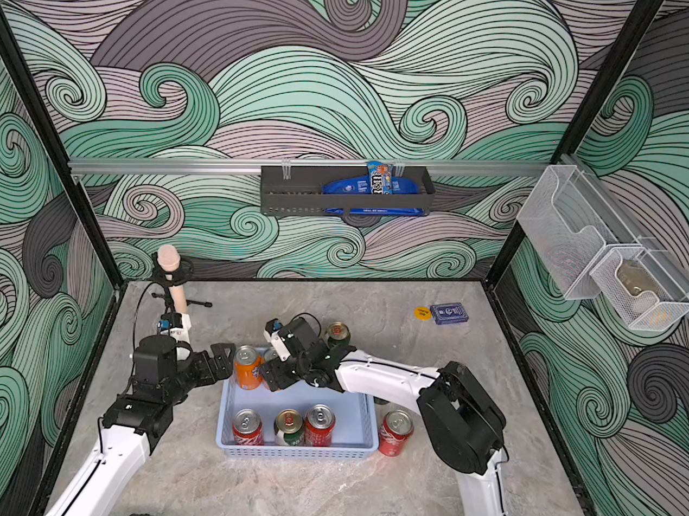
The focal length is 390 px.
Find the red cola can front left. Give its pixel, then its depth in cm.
(247, 424), 80.9 cm
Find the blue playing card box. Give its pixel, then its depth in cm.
(453, 312), 113.3 cm
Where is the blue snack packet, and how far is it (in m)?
(381, 178), 0.919 m
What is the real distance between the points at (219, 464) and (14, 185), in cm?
73.0
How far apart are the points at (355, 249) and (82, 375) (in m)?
0.858
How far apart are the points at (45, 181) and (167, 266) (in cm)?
35.9
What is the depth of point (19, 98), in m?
0.831
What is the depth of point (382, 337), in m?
1.101
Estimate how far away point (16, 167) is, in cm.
82.1
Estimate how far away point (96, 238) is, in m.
1.121
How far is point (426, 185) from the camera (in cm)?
96.0
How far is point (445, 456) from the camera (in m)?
0.561
